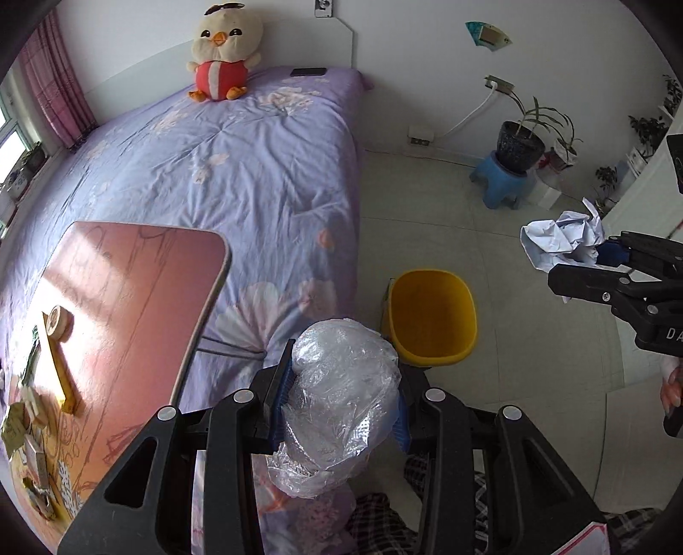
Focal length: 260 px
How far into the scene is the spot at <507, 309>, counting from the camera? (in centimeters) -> That's 95.2 cm.
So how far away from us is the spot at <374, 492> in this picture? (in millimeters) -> Looks like 649 mm.
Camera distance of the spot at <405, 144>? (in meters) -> 1.322 m from the camera.
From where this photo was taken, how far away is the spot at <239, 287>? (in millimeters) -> It's roughly 454 mm from the lens.
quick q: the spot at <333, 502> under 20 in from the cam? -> yes
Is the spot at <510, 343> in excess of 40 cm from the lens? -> yes
